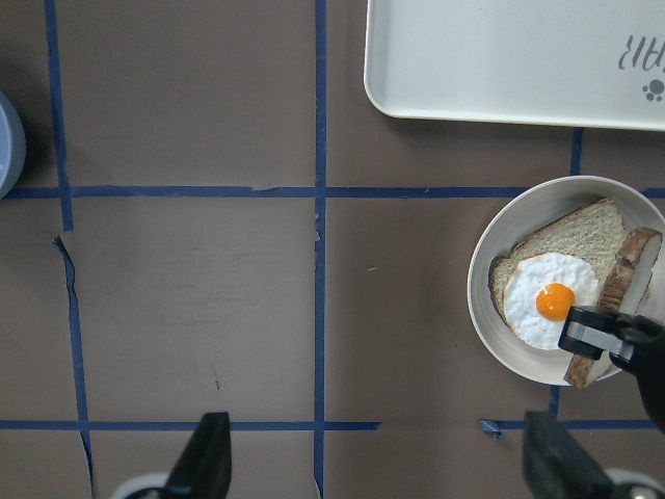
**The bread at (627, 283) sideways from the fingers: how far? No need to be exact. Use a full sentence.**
The side offset from the fingertips to the bread at (627, 283) works out to 21 cm to the right.

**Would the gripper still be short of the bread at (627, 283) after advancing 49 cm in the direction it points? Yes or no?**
No

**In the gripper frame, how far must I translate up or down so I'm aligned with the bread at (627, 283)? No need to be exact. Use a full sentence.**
To bring the jaws onto the bread at (627, 283) vertically in the wrist view, the gripper should travel 1 cm up.

